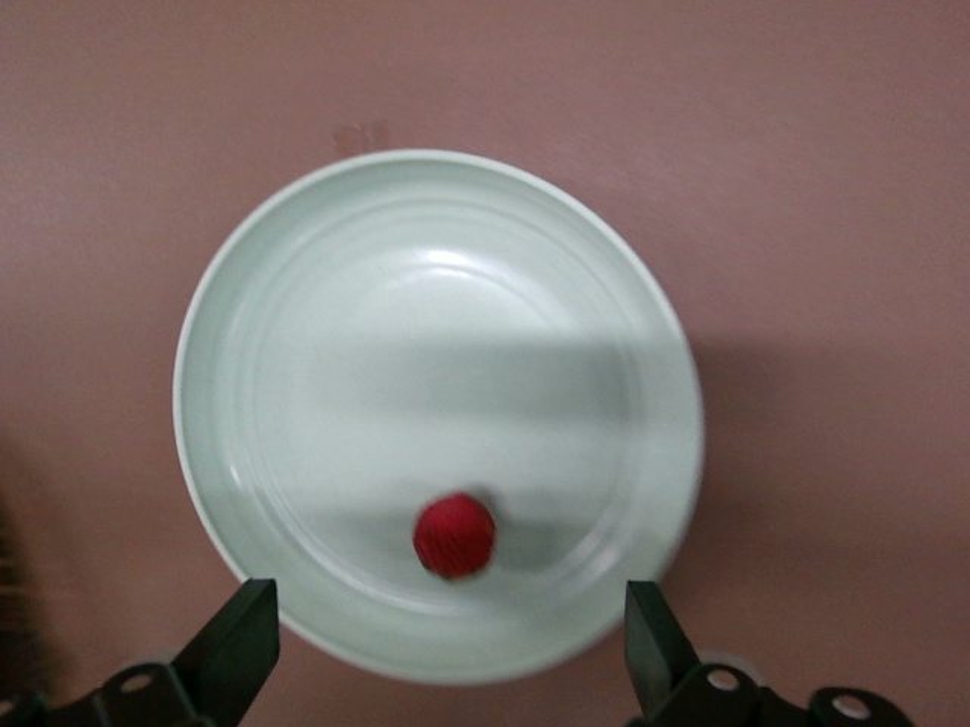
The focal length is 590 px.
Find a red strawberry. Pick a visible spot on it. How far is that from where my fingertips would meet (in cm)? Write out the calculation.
Where the fingertips would meet: pixel (452, 592), depth ≈ 16.4 cm
Red strawberry: pixel (456, 526), depth ≈ 22.1 cm
Ahead = object depth − fingertip depth = 22.1 − 16.4 = 5.7 cm
Right of the fingertips ≈ -0.2 cm
Down from the fingertips ≈ -0.3 cm
Straight-line distance = √(ahead² + right² + down²) = √(5.7² + (-0.2)² + (-0.3)²) = 5.7 cm
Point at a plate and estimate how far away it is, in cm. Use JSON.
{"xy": [422, 326], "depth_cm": 22.6}
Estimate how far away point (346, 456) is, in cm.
23.9
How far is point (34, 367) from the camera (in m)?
0.27
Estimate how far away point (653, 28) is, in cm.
20.2
